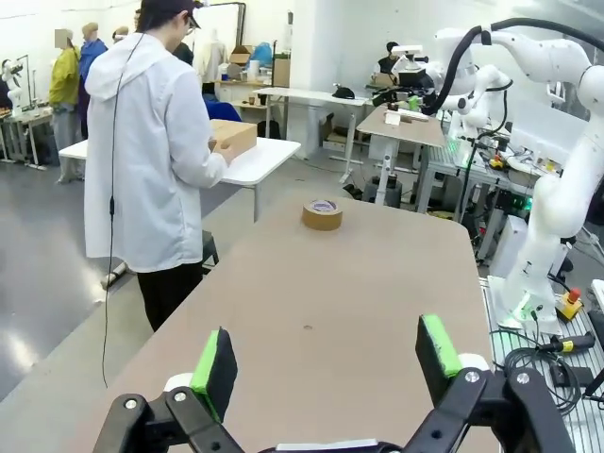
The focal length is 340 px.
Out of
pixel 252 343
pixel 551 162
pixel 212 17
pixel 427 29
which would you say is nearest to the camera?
pixel 252 343

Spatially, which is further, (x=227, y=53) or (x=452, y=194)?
(x=227, y=53)

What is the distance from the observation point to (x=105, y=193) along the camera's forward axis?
82.7 centimetres

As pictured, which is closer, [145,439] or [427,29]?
[145,439]

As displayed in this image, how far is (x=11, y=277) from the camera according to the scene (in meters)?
1.754

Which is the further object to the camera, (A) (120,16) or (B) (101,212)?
(A) (120,16)

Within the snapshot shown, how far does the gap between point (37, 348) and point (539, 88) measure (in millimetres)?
4964

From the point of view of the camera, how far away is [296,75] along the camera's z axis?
11.582ft

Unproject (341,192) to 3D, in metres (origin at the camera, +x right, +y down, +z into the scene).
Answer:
(0.348, -0.480, 3.381)

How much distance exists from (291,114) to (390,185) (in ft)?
5.961

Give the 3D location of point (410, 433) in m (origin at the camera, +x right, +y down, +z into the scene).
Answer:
(0.151, 0.280, 0.426)

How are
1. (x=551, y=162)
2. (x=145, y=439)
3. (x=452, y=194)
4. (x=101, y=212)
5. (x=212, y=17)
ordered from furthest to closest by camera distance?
(x=212, y=17) → (x=452, y=194) → (x=551, y=162) → (x=101, y=212) → (x=145, y=439)

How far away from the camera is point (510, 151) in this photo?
2.159m

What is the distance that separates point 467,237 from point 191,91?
0.871m

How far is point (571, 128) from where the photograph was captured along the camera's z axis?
1.683 m

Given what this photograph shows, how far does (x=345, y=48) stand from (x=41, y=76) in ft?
14.032

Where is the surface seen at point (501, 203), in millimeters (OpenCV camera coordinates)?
(1391, -267, 2153)

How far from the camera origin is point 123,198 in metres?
0.811

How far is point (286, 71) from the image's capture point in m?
3.697

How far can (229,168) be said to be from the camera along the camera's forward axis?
123.6 centimetres

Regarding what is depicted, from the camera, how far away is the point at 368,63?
12.169 ft

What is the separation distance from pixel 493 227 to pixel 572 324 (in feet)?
5.148

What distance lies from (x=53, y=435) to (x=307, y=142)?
145.48 inches
